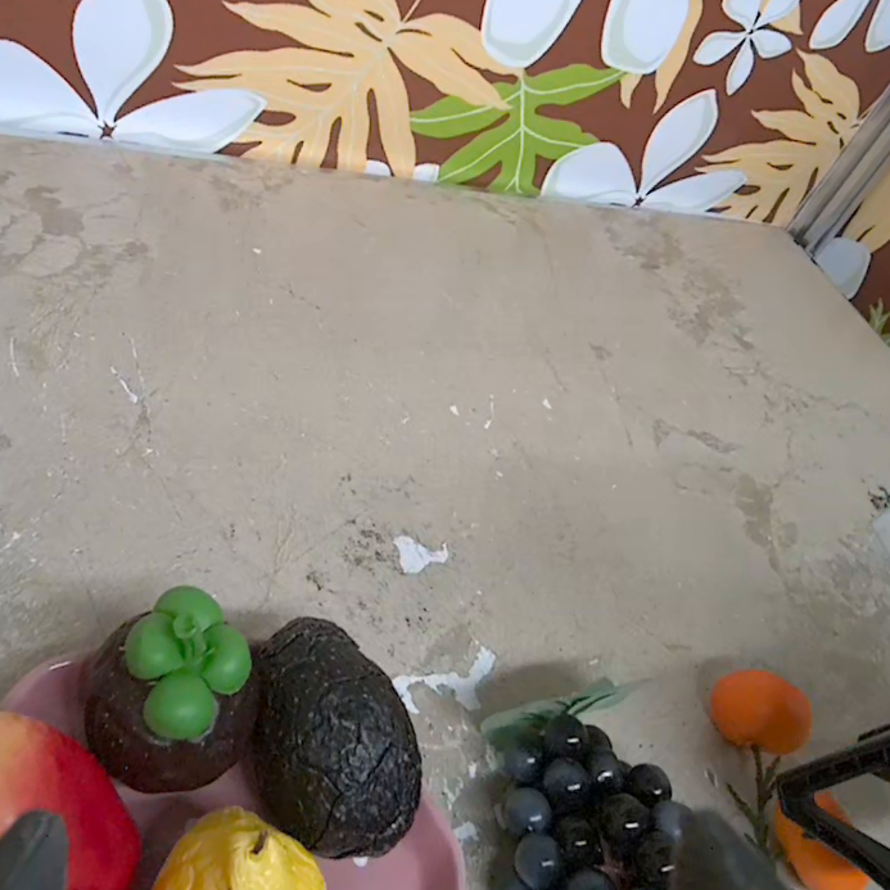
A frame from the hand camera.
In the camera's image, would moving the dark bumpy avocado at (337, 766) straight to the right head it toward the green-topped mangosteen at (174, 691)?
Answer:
No
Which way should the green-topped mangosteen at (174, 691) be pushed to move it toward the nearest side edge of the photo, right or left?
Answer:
Left
